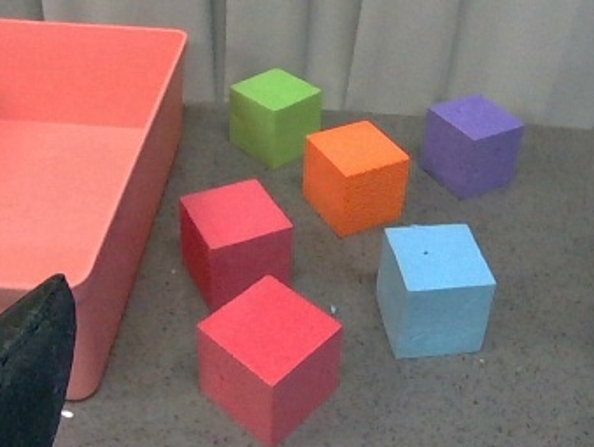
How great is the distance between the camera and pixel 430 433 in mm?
413

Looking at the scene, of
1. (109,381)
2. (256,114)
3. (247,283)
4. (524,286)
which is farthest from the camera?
(256,114)

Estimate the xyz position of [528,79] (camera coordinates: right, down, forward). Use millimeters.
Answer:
(229, -142, 681)

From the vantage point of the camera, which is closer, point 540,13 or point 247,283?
point 247,283

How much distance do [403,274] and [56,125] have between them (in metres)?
0.39

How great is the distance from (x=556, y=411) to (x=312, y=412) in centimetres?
14.8

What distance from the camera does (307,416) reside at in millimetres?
417

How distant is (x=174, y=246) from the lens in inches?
20.99

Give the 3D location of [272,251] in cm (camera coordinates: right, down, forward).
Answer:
(-1.6, 1.8, 47.1)

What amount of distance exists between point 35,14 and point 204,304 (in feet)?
1.27

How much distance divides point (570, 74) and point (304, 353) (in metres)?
0.45

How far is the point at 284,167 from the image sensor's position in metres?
0.63

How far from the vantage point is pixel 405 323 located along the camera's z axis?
43.9 cm

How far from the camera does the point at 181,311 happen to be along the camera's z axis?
0.48 metres

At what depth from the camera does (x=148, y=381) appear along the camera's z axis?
16.99 inches

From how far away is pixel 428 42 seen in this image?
2.164ft

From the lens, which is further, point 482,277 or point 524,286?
point 524,286

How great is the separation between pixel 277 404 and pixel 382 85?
405 millimetres

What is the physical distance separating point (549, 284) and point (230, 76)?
361 millimetres

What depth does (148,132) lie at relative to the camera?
1.564 feet

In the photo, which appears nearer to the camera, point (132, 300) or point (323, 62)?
point (132, 300)

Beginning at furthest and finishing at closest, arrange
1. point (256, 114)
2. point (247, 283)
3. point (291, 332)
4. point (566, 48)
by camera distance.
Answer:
1. point (566, 48)
2. point (256, 114)
3. point (247, 283)
4. point (291, 332)

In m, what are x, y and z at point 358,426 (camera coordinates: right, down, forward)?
(0.036, 0.117, 0.414)
